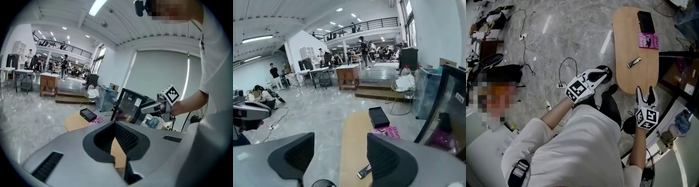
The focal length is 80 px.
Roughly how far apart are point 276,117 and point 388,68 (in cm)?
470.6

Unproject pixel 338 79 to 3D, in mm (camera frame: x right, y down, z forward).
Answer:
(-351, -472, 2623)

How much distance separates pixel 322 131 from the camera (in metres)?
1.312

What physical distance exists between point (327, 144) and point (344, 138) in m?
0.600

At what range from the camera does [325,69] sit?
2853 mm

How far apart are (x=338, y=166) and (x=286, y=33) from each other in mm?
5230

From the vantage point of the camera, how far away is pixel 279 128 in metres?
1.337

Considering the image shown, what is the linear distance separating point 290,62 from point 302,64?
1137mm

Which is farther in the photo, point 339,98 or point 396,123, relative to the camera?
point 339,98

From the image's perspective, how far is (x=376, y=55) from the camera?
6.027 metres

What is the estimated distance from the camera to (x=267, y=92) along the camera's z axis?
1842 millimetres

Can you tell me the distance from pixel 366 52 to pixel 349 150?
13.897 ft

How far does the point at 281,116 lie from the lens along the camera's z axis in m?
1.707

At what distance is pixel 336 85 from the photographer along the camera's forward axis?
327.6 cm

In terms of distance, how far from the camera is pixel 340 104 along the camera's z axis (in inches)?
79.62

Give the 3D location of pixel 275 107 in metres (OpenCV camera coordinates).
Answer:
(-2.496, 0.491, 2.146)

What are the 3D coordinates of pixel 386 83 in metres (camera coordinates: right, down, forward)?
(1.076, -0.288, 2.297)

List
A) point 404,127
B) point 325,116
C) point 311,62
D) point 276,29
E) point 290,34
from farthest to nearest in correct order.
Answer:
1. point 311,62
2. point 290,34
3. point 276,29
4. point 325,116
5. point 404,127

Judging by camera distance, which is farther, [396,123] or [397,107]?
[397,107]

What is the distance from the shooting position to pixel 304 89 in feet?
11.101

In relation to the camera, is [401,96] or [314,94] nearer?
[401,96]

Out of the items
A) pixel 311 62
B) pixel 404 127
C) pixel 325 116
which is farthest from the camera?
pixel 311 62

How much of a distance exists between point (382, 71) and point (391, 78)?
2.939 feet
